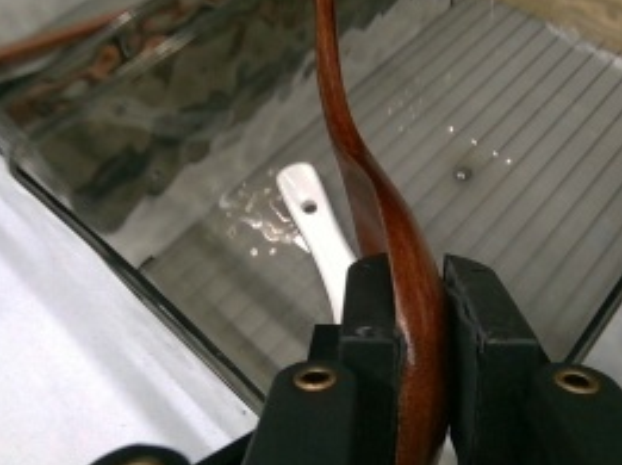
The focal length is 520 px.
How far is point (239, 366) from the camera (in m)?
0.189
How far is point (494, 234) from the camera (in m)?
0.211
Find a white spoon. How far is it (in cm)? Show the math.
Position in the image: (320, 227)
Opposite edges: (303, 249), (342, 231)
Apparent span = √((342 - 303)² + (249 - 231)²) = 43 px
Physical span ≈ 1.8 cm
Depth = focal length · physical span / apparent span = 520 · 1.8 / 43 = 21.8 cm
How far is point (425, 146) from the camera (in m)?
0.236
